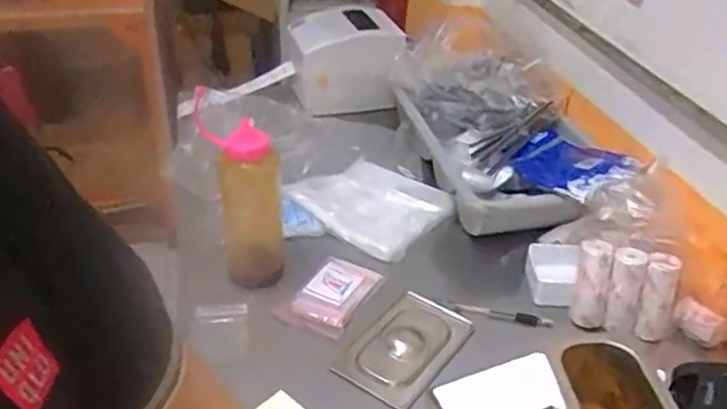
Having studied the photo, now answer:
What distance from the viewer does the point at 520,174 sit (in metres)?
1.095

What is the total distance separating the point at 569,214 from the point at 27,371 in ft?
2.733

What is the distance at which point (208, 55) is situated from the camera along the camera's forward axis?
2291mm

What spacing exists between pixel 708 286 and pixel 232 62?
5.935ft

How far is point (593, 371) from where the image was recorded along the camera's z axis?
767 millimetres

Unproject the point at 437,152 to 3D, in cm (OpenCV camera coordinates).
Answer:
(12.5, -8.9, 113.8)

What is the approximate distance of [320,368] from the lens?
82.0cm

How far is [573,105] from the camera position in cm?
120.8

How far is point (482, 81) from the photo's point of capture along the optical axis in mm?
1276

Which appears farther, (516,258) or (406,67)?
(406,67)

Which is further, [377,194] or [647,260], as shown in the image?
[377,194]

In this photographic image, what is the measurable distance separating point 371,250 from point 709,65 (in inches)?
20.85

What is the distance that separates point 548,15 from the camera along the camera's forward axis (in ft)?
4.198

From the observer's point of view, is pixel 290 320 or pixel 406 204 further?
pixel 406 204

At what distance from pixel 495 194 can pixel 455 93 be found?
0.891ft

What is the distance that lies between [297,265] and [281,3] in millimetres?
1514

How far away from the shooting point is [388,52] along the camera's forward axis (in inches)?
52.79

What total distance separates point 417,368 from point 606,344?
223 millimetres

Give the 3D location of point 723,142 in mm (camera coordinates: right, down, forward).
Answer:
(464, -80, 860)

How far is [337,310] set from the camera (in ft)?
2.940

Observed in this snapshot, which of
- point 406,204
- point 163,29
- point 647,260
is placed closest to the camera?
point 647,260

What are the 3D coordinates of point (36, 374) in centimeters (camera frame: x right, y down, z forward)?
(-13.3, 6.9, 27.2)

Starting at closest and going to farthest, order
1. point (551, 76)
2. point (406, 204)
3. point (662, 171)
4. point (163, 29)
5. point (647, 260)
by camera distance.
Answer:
point (647, 260)
point (662, 171)
point (406, 204)
point (551, 76)
point (163, 29)
